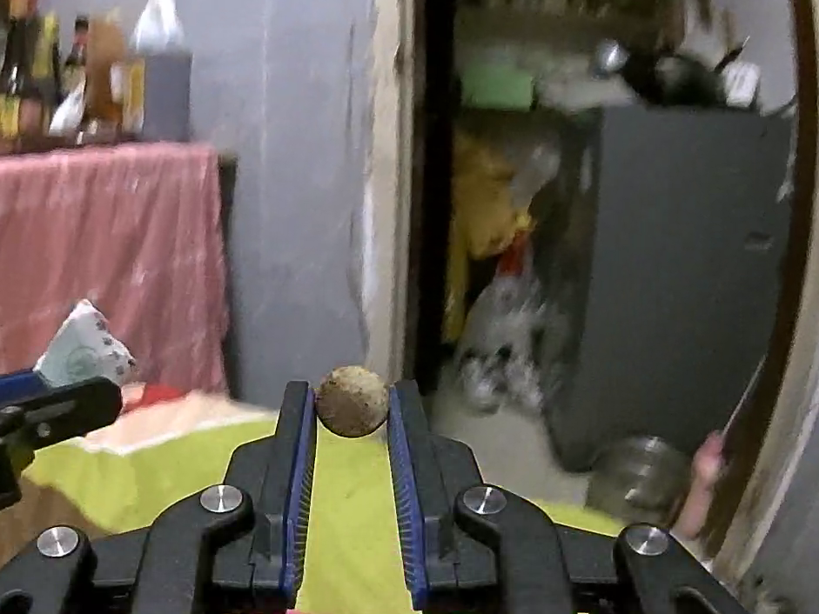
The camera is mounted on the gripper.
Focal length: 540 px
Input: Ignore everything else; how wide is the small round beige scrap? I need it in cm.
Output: I'd estimate 1.6 cm.
